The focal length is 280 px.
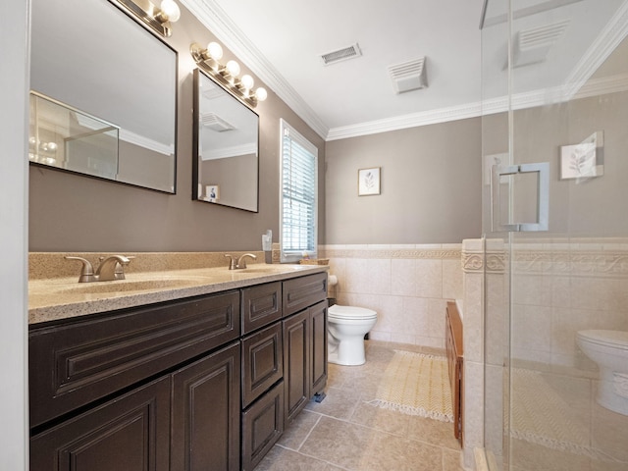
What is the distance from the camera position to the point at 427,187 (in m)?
2.92

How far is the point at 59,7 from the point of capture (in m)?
1.05

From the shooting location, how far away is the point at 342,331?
2.36 m

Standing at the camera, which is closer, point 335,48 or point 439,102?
point 335,48

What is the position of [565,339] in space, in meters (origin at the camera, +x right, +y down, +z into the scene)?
(0.96, 0.40, 1.06)

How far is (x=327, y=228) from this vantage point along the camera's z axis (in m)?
3.36

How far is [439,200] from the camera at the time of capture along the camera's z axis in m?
2.87

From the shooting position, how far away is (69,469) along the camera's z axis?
584 millimetres

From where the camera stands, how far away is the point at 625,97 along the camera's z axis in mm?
907

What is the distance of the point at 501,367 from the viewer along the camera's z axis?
1219 mm

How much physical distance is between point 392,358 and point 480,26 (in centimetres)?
263

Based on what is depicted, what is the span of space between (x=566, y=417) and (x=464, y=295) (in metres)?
0.53

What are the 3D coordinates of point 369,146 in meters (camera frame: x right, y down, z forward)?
(0.64, -1.02, 3.20)

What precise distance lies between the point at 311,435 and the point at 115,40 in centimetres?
215

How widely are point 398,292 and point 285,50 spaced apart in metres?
2.43

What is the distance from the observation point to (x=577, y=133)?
1.07 metres

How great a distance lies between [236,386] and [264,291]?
0.38 m

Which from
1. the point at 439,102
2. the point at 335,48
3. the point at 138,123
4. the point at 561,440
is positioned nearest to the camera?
the point at 561,440

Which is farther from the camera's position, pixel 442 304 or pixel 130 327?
pixel 442 304

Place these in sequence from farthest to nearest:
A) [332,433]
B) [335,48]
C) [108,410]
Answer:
1. [335,48]
2. [332,433]
3. [108,410]

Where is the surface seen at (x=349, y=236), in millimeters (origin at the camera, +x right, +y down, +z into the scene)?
(418, 17, 3232)

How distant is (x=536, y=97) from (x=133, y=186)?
187 centimetres

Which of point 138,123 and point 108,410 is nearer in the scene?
point 108,410
